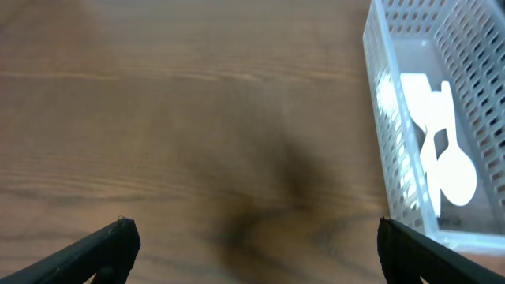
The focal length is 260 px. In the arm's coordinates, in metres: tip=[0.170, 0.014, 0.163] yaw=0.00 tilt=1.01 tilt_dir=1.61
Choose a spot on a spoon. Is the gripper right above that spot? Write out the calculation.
Spoon: at (456, 173)
Going straight down, the gripper lands at: (263, 274)
Offset right in the image ≈ 0.211 m
Offset up in the image ≈ 0.096 m
Image right, in the arm's axes = (cos(yaw), sin(yaw)) = (cos(0.00), sin(0.00)) = (1.000, 0.000)
Image up, in the arm's axes = (-sin(yaw), cos(yaw)) = (0.000, 1.000)
Move = offset right * image right + offset up * image up = 0.211 * (1.000, 0.000) + 0.096 * (0.000, 1.000) = (0.211, 0.096) m
Goal = tip + move = (0.170, 0.014) + (0.211, 0.096) = (0.381, 0.110) m
Distance to move = sqrt(0.211^2 + 0.096^2) = 0.232 m
Lined up (within 0.02 m)? 0.232 >= 0.02, so no
